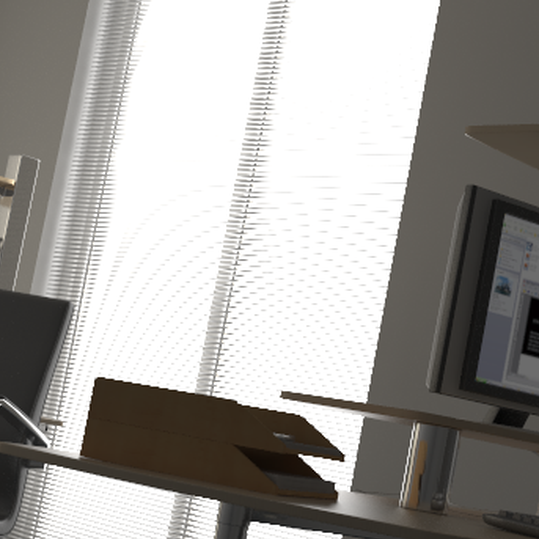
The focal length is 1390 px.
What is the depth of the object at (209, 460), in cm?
202.1
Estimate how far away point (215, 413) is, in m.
2.00
